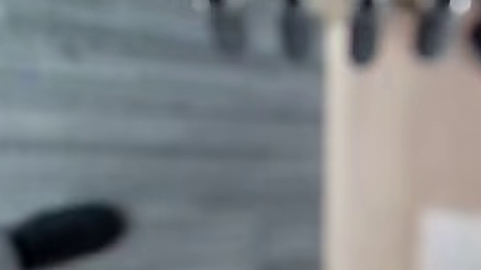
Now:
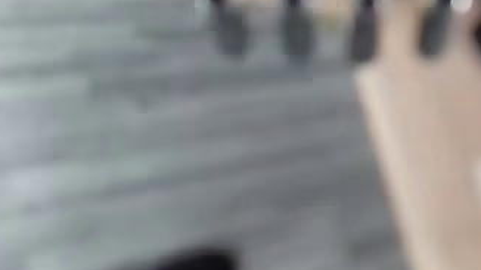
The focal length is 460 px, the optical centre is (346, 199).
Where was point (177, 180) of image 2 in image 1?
[86, 148]
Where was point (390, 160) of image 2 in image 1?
[334, 183]
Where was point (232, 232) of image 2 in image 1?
[136, 218]
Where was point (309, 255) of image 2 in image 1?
[217, 263]
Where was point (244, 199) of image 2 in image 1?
[159, 186]
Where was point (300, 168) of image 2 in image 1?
[234, 168]
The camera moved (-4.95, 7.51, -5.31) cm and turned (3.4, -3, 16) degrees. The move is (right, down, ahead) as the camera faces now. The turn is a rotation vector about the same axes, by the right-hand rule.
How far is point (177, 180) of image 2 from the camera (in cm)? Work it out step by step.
In image 1: (86, 148)
Lens distortion: small
Corrected for the turn = (86, 148) rotated by (-3.4, 3, -16) degrees = (117, 244)
Disparity in y = 244 - 180 = 64 px
Pixels from centre = 244 - 199 = 45 px
Depth = (focal length * move down - pixels from centre * move ahead) / disparity = (460 * 7.51 - 45 * (-5.31)) / 64 = (3454.6 - (-238.95)) / 64 = 3693.55 / 64 = 57.7 cm
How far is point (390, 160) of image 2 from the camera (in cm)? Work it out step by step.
In image 1: (334, 183)
Lens distortion: small
Corrected for the turn = (334, 183) rotated by (-3.4, 3, -16) degrees = (358, 211)
Disparity in y = 211 - 160 = 51 px
Pixels from centre = 211 - 199 = 12 px
Depth = (focal length * move down - pixels from centre * move ahead) / disparity = (460 * 7.51 - 12 * (-5.31)) / 51 = (3454.6 - (-63.72)) / 51 = 3518.32 / 51 = 69.0 cm
